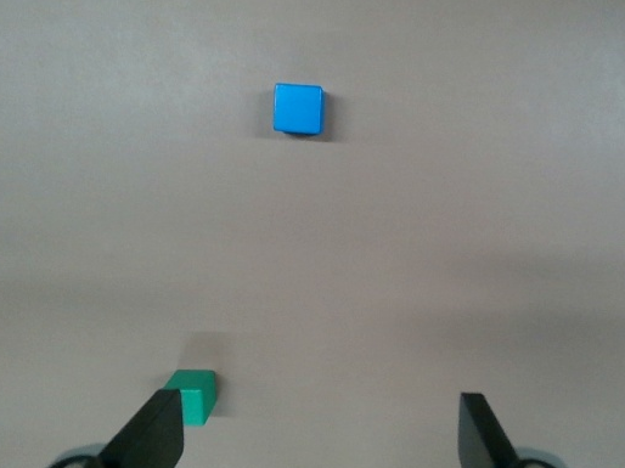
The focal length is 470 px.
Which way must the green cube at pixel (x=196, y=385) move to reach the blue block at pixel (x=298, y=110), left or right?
Right.
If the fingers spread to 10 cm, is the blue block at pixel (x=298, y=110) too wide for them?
Nope.
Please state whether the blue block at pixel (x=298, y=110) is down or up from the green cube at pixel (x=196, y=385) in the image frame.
Up.
